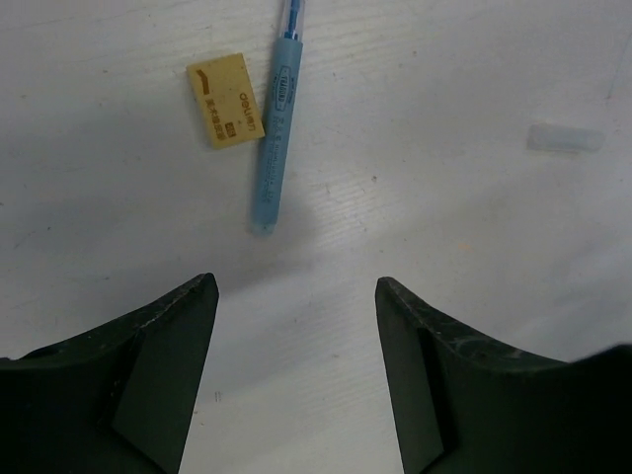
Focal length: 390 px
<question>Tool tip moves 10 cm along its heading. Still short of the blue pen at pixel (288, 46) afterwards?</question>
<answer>no</answer>
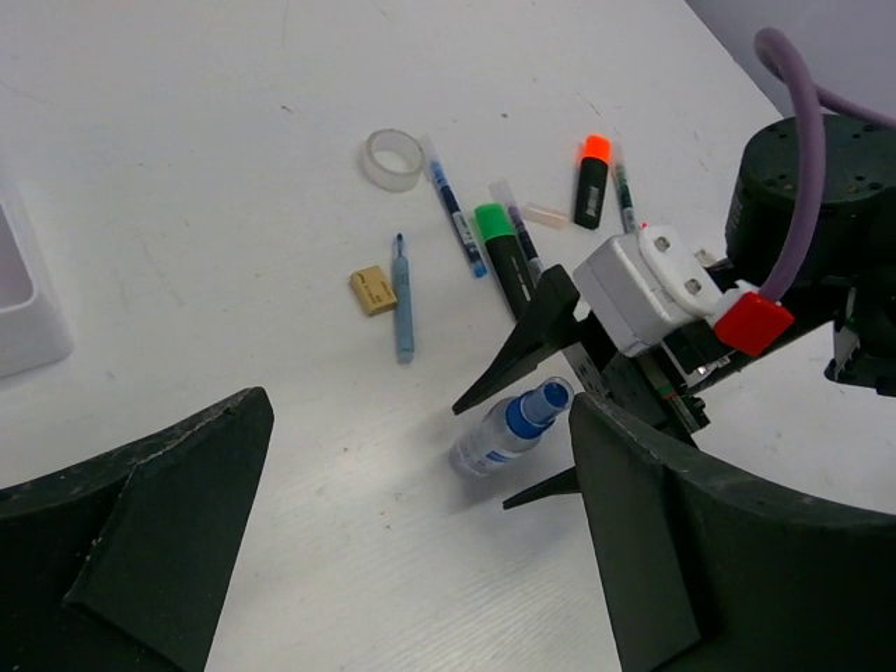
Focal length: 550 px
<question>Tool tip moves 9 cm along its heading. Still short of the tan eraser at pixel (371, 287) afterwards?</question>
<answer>yes</answer>
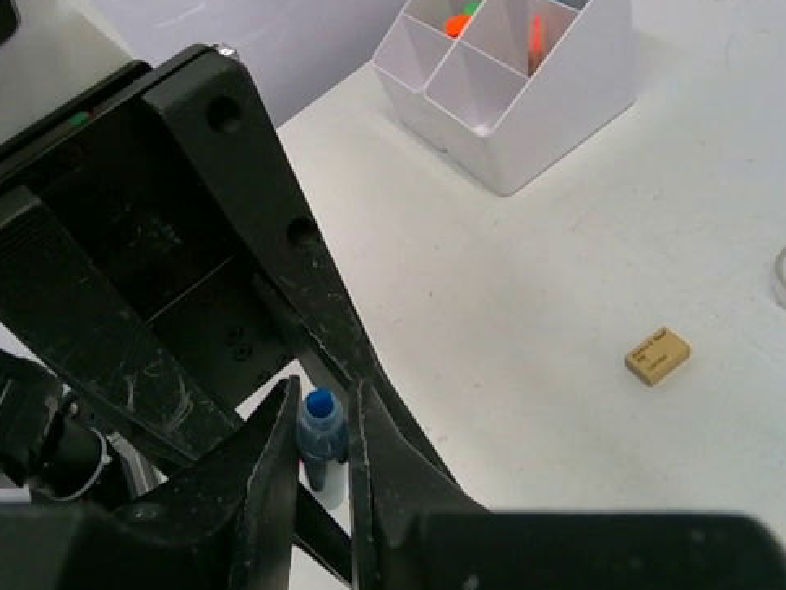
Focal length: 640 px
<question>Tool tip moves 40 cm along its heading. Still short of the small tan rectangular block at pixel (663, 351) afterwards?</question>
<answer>no</answer>
